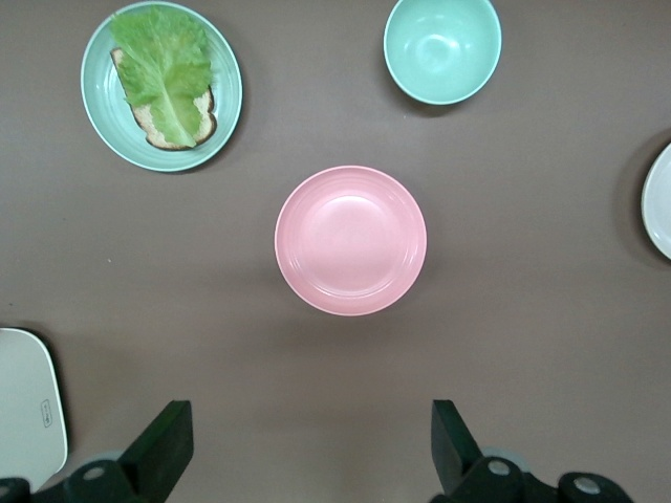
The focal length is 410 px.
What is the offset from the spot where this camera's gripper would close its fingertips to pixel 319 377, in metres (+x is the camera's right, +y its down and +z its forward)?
(-0.018, 0.114, 0.424)

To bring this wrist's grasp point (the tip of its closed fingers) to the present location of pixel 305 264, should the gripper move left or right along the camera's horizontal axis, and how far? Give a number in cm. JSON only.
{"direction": "left", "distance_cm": 3.4}

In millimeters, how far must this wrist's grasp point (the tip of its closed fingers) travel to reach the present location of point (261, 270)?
412

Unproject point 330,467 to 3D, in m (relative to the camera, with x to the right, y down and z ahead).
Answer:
(-0.012, 0.322, 0.613)

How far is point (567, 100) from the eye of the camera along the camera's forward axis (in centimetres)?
51.7

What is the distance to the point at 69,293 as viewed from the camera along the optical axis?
569 millimetres

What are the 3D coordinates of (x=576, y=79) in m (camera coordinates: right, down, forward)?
(0.302, -0.226, 0.513)

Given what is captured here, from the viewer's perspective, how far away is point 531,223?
546mm

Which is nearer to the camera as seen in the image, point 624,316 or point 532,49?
point 532,49

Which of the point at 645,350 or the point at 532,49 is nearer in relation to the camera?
the point at 532,49

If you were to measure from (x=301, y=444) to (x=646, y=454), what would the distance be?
0.52 m

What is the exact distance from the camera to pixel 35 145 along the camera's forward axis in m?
0.53

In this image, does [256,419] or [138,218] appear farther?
[256,419]

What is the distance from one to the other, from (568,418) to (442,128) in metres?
0.46

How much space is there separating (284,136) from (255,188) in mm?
78

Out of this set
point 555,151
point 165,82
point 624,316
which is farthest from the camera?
point 624,316

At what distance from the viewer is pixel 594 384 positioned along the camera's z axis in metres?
0.58

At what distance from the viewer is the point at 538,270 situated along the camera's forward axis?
0.56 m

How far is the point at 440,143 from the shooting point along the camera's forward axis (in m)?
0.53

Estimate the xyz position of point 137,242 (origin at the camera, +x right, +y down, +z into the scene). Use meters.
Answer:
(-0.276, -0.018, 0.555)

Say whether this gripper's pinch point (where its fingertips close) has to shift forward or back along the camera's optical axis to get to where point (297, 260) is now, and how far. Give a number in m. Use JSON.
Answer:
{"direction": "forward", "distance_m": 0.382}

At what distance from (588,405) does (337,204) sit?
0.47 metres

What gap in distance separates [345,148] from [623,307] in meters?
0.45

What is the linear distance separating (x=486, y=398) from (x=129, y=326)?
527 millimetres

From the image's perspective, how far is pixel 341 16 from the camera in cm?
50.3

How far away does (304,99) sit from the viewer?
1.710 feet

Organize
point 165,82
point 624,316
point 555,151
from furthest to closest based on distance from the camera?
point 624,316 → point 555,151 → point 165,82
